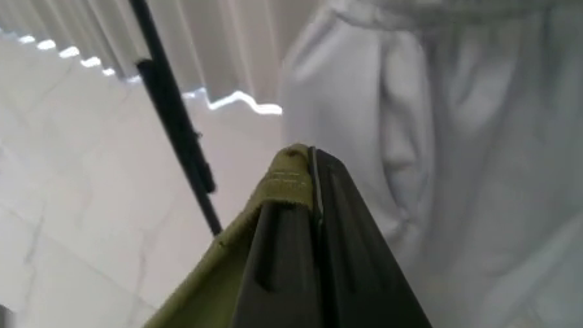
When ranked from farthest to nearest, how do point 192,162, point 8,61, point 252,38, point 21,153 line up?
point 8,61
point 21,153
point 252,38
point 192,162

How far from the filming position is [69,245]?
1.30m

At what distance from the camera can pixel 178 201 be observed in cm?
137.4

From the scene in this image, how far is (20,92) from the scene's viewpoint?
77.43 inches

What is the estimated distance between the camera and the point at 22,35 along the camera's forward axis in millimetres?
2301

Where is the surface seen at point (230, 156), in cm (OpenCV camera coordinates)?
(-21.9, -2.9, 149.5)

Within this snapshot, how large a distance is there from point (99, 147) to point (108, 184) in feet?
0.76

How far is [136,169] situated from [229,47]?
55.8 cm

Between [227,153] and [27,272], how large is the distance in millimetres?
743

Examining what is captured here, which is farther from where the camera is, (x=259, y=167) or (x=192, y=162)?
(x=259, y=167)

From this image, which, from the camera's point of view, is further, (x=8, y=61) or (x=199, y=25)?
(x=8, y=61)

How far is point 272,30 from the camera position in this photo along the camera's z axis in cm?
126.7

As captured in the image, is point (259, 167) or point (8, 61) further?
point (8, 61)

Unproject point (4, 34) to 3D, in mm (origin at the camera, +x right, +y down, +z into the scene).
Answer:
(-1740, -790, 2444)

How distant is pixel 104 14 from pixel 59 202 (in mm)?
801

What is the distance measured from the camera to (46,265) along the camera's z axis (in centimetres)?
124.8

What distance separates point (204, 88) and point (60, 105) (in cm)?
71.2

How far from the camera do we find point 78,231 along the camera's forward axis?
1332 millimetres

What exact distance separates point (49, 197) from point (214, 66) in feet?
2.52

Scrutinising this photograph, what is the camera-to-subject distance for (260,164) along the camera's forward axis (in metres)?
1.45

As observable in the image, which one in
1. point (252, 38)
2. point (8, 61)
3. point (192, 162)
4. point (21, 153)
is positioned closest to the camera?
point (192, 162)

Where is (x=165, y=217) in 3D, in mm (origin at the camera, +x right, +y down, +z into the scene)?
(-408, 172, 1337)

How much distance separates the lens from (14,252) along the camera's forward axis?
4.248 ft
